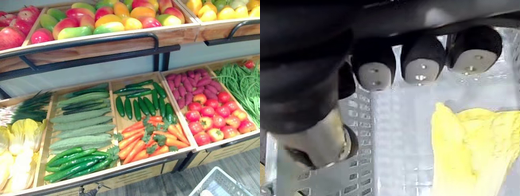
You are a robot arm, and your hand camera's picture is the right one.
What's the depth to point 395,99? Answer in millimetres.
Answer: The camera is 350 millimetres from point 395,99.
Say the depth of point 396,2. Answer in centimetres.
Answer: That's 7.1 centimetres.
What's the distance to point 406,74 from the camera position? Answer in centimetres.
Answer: 9.2 centimetres.
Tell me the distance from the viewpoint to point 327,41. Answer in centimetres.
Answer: Point 327,41 sits about 5.7 centimetres away.
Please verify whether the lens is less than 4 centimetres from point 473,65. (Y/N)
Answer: N
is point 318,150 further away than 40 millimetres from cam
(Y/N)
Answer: Y
